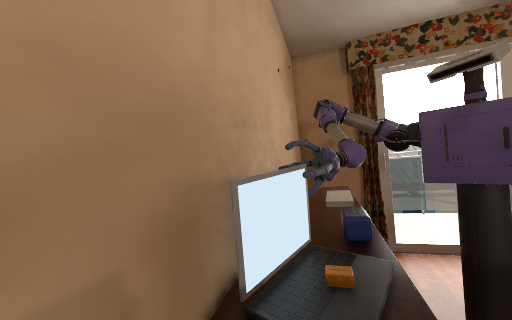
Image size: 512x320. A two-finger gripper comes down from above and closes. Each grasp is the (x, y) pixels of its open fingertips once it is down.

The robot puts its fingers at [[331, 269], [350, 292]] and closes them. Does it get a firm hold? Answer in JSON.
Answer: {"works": true}

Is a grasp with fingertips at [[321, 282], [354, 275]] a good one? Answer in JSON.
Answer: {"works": true}

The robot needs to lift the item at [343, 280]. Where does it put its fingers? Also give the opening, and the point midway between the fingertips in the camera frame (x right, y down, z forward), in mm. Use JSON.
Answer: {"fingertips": [[323, 283], [358, 284]], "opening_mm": 77, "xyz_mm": [192, 280, 473]}

